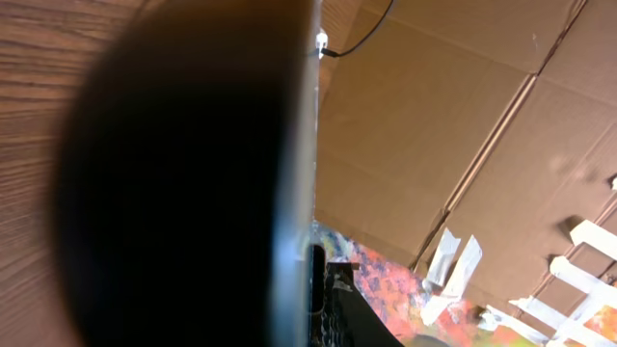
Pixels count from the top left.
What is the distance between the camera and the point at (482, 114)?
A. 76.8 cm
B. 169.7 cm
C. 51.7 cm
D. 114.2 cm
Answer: A. 76.8 cm
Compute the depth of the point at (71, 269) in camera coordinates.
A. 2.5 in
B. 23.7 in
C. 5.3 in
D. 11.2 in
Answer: D. 11.2 in
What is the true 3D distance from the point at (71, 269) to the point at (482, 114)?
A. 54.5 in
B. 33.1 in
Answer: B. 33.1 in
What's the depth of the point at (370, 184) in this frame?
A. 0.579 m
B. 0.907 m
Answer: B. 0.907 m
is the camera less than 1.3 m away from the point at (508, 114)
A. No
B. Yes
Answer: B. Yes
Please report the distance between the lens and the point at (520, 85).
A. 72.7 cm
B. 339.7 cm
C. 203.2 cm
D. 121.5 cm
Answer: A. 72.7 cm
